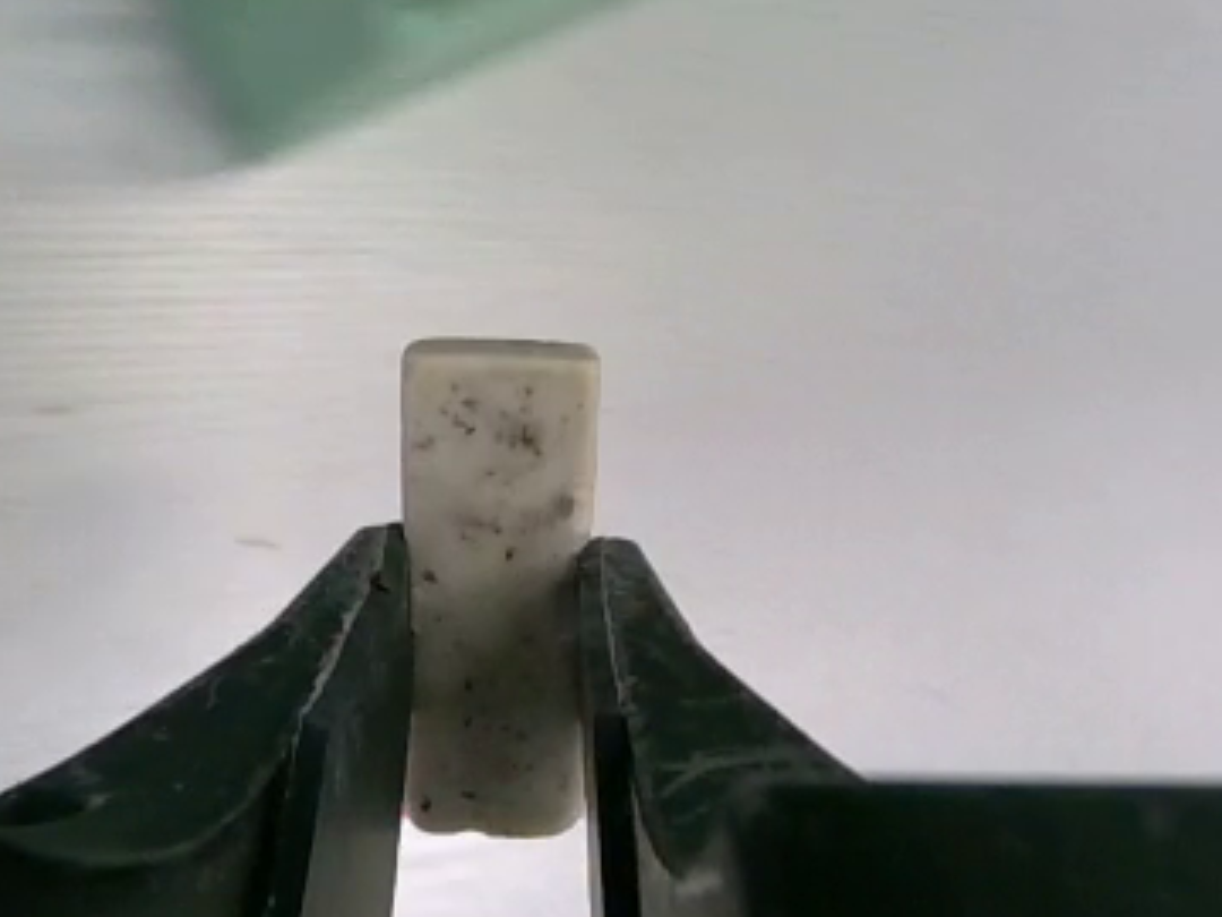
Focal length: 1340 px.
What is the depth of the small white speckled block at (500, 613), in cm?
14.6
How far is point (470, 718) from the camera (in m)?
0.14
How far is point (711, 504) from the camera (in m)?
0.32
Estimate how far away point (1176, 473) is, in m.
0.39
